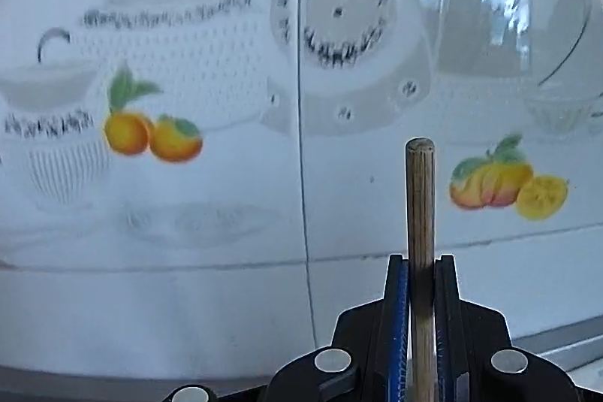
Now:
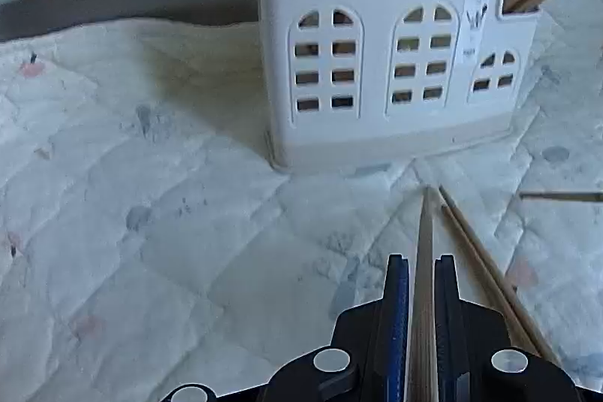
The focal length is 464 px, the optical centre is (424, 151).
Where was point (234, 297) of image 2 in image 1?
out of view
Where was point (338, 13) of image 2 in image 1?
out of view
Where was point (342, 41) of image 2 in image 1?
out of view
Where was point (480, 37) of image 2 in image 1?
out of view
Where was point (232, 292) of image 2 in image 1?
out of view
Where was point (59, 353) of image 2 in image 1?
out of view
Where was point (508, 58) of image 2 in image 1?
out of view
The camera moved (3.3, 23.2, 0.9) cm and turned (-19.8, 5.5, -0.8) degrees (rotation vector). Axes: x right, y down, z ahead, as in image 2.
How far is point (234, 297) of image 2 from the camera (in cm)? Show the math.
In image 1: out of view, so can't triangulate
Depth ≈ 22.7 cm
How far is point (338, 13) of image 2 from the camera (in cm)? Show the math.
In image 1: out of view, so can't triangulate
Depth ≈ 25.0 cm
